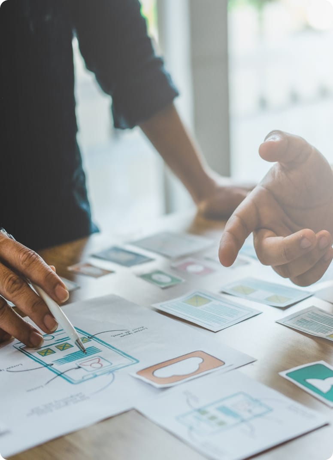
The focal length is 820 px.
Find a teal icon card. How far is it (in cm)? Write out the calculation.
Location: (161, 278)
Opposite edges: (138, 275), (183, 282)
Size in pixels = √((183 − 138)² + (282 − 275)²) = 46 px
Real size ≈ 5.9 cm
Depth = focal length × real size / size in pixels = 820 × 5.9 / 46 = 105.2 cm
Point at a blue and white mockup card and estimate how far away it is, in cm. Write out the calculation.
Location: (207, 309)
Opposite edges: (152, 305), (261, 312)
Size in pixels = √((261 − 152)² + (312 − 305)²) = 109 px
Real size ≈ 12.7 cm
Depth = focal length × real size / size in pixels = 820 × 12.7 / 109 = 95.5 cm
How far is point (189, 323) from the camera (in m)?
0.93
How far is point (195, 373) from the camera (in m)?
0.82
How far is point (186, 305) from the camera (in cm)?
97.9
